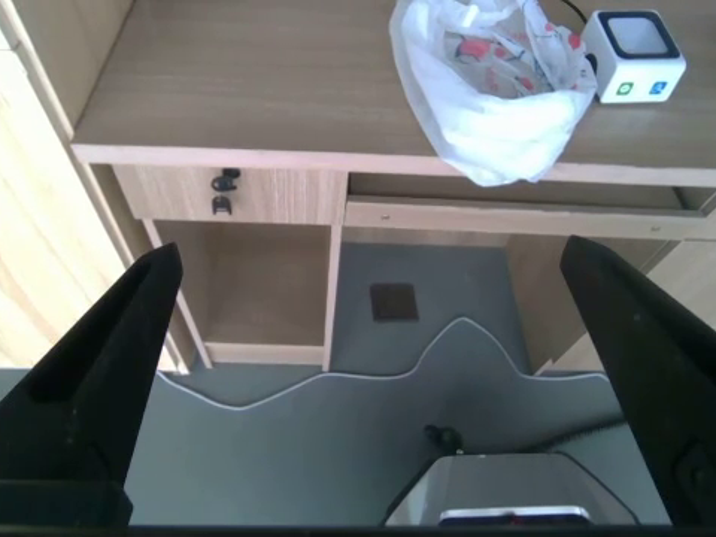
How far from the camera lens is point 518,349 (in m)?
1.239

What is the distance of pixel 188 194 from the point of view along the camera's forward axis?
0.627m

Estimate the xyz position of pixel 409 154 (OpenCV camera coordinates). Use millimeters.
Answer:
(59, -134, 586)

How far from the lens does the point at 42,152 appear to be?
0.547 meters

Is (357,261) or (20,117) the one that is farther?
(357,261)

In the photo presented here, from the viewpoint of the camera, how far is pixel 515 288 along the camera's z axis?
131.7 cm

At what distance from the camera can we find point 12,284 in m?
0.751

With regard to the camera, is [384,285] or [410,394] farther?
[384,285]

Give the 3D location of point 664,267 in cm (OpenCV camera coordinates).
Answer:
(49.0, 0.0, 82.0)

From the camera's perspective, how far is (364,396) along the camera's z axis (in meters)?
1.134

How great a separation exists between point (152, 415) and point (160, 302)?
3.569ft

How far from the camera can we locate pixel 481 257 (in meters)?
1.387

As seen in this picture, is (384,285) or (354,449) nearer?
(354,449)

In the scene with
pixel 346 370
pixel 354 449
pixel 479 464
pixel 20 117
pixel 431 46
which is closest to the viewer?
pixel 20 117

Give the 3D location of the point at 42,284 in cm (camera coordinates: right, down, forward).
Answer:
(-51.2, 2.6, 75.3)

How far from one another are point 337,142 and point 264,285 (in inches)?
23.78

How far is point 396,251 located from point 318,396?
463mm

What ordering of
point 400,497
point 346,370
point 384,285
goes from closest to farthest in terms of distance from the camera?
point 400,497 → point 346,370 → point 384,285

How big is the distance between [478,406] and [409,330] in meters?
0.239

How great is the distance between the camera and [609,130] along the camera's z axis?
0.649 meters

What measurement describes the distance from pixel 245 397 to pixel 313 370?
0.560 ft

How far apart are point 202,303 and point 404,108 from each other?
1.966ft

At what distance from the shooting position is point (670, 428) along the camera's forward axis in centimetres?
9.5
